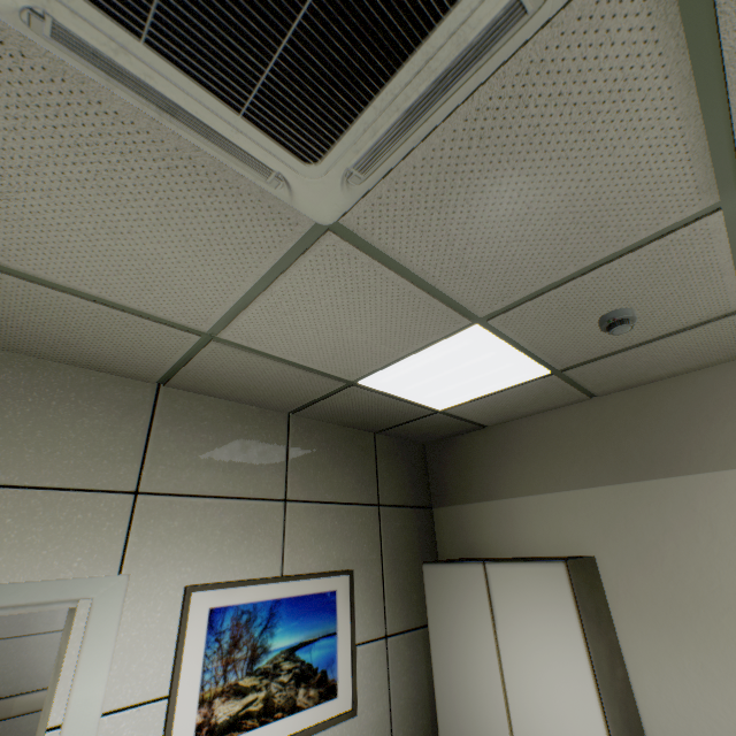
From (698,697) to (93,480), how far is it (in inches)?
148

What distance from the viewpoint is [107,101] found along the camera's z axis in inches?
36.3

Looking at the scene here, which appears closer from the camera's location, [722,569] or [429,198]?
[429,198]

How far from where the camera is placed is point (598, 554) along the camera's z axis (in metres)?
2.77

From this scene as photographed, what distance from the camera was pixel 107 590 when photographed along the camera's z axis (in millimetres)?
1901

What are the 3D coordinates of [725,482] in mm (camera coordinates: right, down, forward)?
(2318, 743, 2389)

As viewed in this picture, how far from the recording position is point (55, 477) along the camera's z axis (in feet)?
6.31

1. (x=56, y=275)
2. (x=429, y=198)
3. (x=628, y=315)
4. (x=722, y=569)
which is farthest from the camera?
(x=722, y=569)

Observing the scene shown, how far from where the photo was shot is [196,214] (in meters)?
1.24

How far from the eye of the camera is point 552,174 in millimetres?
1163

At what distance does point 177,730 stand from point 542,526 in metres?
2.78

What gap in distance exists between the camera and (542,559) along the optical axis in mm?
2602

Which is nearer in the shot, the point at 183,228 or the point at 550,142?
the point at 550,142

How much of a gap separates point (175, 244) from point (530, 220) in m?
1.30

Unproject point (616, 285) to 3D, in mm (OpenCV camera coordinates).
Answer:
(1150, -380, 1700)

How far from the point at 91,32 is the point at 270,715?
3.13 m

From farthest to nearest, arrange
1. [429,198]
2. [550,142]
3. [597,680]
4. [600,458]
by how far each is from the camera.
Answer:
[600,458] → [597,680] → [429,198] → [550,142]

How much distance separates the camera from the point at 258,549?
8.25 ft

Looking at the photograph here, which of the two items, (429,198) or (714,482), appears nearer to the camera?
(429,198)

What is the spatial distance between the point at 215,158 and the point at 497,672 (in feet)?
10.9

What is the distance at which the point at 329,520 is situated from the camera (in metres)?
2.98

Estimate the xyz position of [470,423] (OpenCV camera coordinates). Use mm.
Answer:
(999, 541, 3570)

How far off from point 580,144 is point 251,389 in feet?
7.29
